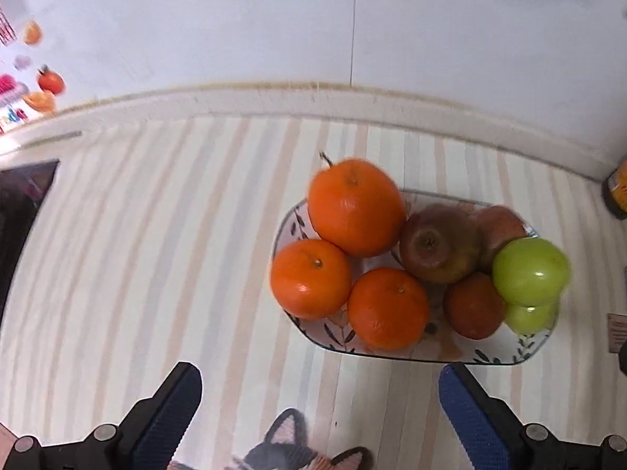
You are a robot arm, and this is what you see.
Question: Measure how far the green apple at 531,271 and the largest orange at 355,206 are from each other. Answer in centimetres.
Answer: About 13.8 centimetres, straight-line.

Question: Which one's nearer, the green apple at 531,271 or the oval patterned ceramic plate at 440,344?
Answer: The green apple is closer to the camera.

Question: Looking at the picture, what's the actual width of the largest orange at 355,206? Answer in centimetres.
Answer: Approximately 7.3 centimetres.

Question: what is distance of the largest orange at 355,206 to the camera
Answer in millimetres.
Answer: Depth: 235 millimetres.

